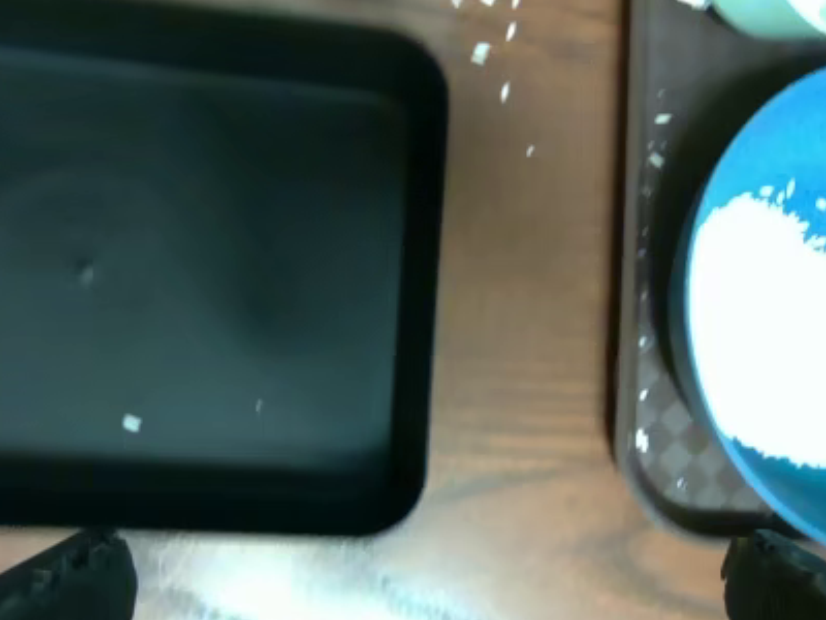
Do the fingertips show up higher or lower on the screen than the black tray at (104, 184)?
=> Lower.
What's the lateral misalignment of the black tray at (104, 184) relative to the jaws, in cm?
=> 12.6 cm left.
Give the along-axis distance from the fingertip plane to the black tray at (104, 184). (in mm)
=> Approximately 187 mm.
